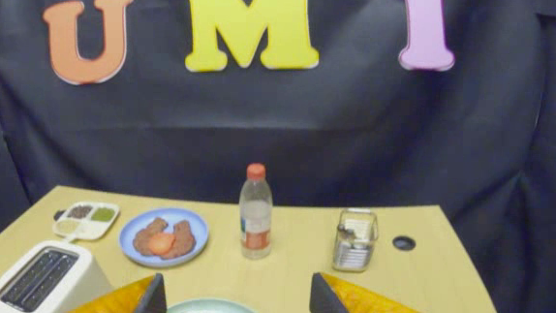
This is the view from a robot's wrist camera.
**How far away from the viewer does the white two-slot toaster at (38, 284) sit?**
It's roughly 0.294 meters from the lens.

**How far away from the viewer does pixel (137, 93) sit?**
It's roughly 0.816 meters from the lens.

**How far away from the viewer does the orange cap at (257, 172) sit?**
It's roughly 0.538 meters from the lens.

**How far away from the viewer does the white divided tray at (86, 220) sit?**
It's roughly 0.667 meters from the lens.

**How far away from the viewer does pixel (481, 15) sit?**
It's roughly 0.661 meters from the lens.

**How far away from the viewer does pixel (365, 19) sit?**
It's roughly 0.717 meters from the lens.

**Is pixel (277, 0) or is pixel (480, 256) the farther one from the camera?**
Probably pixel (480, 256).

